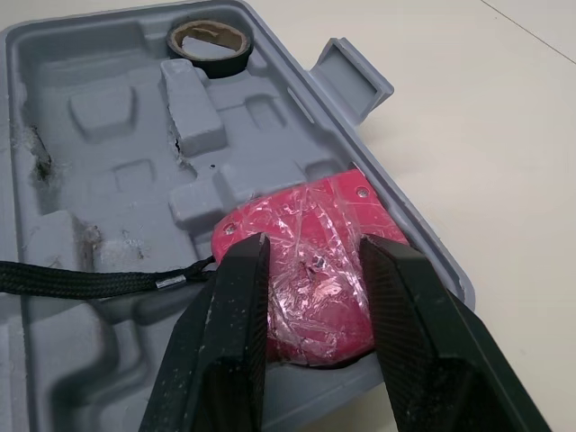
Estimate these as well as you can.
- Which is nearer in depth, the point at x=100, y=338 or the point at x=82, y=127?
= point at x=100, y=338
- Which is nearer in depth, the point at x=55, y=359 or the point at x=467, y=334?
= point at x=467, y=334
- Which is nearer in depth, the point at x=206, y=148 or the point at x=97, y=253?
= point at x=97, y=253
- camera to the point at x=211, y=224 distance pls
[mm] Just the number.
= 121
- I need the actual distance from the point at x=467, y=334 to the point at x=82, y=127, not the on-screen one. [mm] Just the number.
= 154
